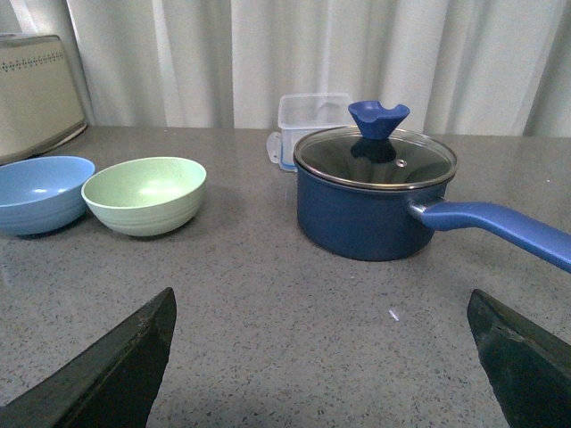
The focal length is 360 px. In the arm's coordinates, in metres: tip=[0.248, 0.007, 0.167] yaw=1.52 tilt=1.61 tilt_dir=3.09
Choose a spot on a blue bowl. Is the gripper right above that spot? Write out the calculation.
Blue bowl: pixel (42, 201)
Where the gripper would land: below the picture
Offset right in the picture ≈ -0.264 m
Offset up in the picture ≈ 0.252 m
Picture right, in the arm's axes = (cos(yaw), sin(yaw)) = (cos(1.52), sin(1.52)) = (0.051, 0.999)
Picture up, in the arm's axes = (-sin(yaw), cos(yaw)) = (-0.999, 0.051)
Move = offset right × picture right + offset up × picture up = -0.264 × (0.051, 0.999) + 0.252 × (-0.999, 0.051) = (-0.265, -0.251) m
Target = tip + move = (0.248, 0.007) + (-0.265, -0.251) = (-0.017, -0.244) m
Distance to move = √((-0.265)² + (-0.251)²) = 0.365 m
Lined up (within 0.02 m)? 0.365 ≥ 0.02, so no
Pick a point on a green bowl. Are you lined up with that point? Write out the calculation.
Green bowl: pixel (145, 196)
Where the gripper would land: below the picture
Offset right in the picture ≈ -0.193 m
Offset up in the picture ≈ 0.339 m
Picture right, in the arm's axes = (cos(yaw), sin(yaw)) = (cos(1.52), sin(1.52)) = (0.051, 0.999)
Picture up, in the arm's axes = (-sin(yaw), cos(yaw)) = (-0.999, 0.051)
Move = offset right × picture right + offset up × picture up = -0.193 × (0.051, 0.999) + 0.339 × (-0.999, 0.051) = (-0.349, -0.176) m
Target = tip + move = (0.248, 0.007) + (-0.349, -0.176) = (-0.101, -0.169) m
Distance to move = √((-0.349)² + (-0.176)²) = 0.391 m
Lined up (within 0.02 m)? 0.391 ≥ 0.02, so no
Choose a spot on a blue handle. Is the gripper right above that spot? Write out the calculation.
Blue handle: pixel (532, 235)
Where the gripper would land: below the picture
Offset right in the picture ≈ 0.155 m
Offset up in the picture ≈ 0.125 m
Picture right, in the arm's axes = (cos(yaw), sin(yaw)) = (cos(1.52), sin(1.52)) = (0.051, 0.999)
Picture up, in the arm's axes = (-sin(yaw), cos(yaw)) = (-0.999, 0.051)
Move = offset right × picture right + offset up × picture up = 0.155 × (0.051, 0.999) + 0.125 × (-0.999, 0.051) = (-0.117, 0.161) m
Target = tip + move = (0.248, 0.007) + (-0.117, 0.161) = (0.131, 0.168) m
Distance to move = √((-0.117)² + 0.161²) = 0.199 m
Lined up (within 0.02 m)? 0.199 ≥ 0.02, so no
